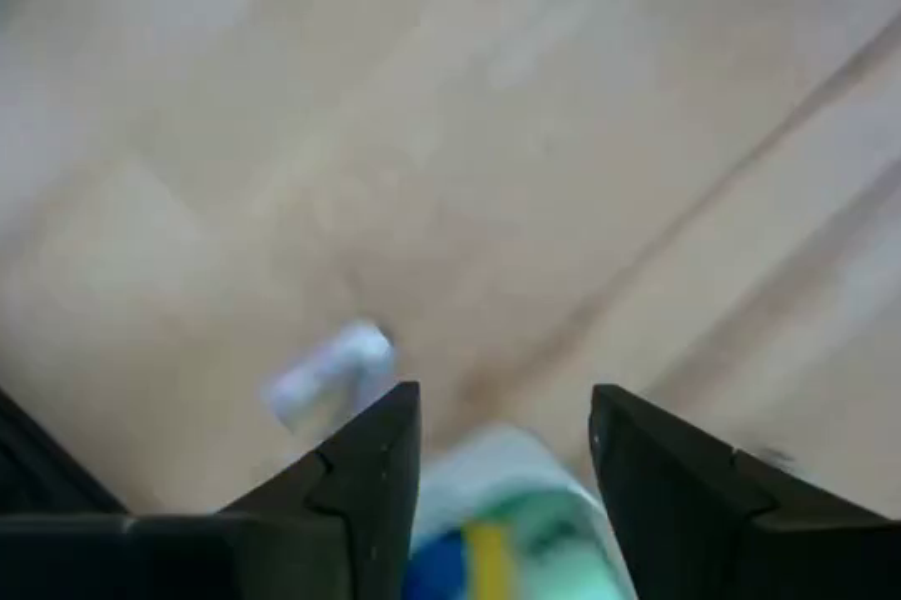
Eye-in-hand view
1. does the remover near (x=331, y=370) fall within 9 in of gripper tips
Yes
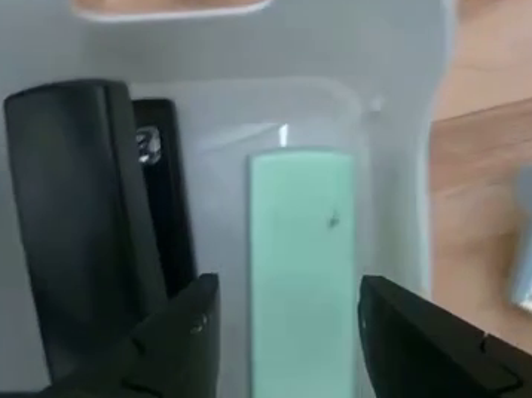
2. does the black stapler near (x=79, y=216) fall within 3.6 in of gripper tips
Yes
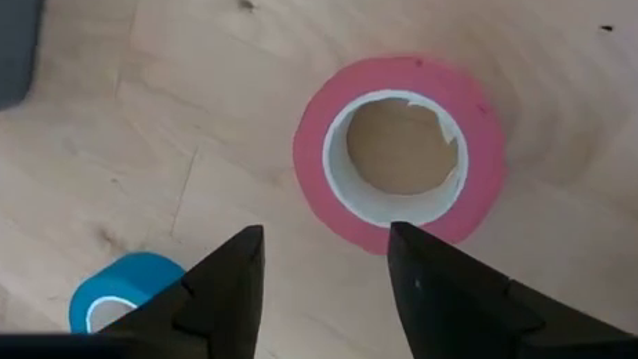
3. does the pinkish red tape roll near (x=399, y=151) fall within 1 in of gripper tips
No
